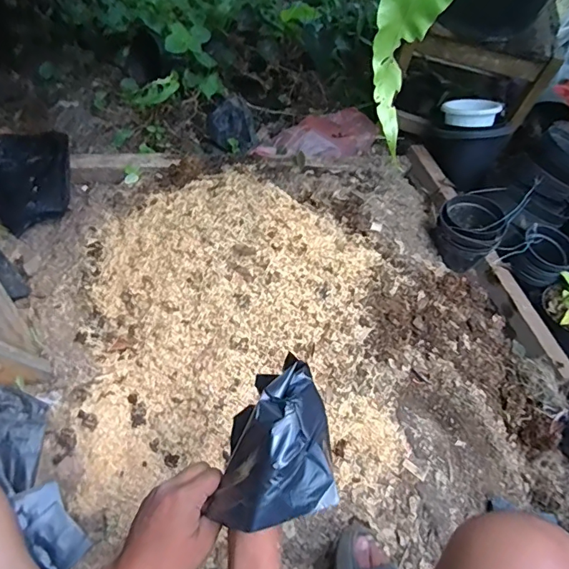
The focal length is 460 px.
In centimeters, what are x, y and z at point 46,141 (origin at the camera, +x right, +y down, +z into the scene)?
(-55.0, -33.1, 105.9)

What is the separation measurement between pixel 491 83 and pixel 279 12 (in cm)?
73.9

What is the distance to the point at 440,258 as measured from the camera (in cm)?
110.2

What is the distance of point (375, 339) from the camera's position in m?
0.929

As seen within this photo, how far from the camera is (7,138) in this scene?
100.4 cm

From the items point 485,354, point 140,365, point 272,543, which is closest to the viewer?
point 272,543

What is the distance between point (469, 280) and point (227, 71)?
3.246 ft

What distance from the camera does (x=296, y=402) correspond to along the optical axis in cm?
40.5

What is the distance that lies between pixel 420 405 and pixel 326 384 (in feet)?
0.616

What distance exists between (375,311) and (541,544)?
0.635 m

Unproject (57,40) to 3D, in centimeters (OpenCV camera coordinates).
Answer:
(-69.6, -74.6, 140.1)

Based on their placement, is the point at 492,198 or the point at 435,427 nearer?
the point at 435,427

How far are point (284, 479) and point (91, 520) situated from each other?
0.511m

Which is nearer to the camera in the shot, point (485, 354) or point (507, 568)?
point (507, 568)

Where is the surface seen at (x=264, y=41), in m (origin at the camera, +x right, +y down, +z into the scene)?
(-0.063, -0.783, 1.475)

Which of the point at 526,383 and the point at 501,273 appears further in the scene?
the point at 501,273

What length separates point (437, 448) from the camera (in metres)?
0.840

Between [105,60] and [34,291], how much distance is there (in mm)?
952

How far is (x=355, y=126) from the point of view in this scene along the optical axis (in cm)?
142.8

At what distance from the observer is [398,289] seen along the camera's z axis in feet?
3.352

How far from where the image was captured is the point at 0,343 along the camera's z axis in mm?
760

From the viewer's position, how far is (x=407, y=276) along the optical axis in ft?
3.460

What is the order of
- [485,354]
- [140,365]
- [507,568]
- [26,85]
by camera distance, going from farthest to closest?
[26,85]
[485,354]
[140,365]
[507,568]
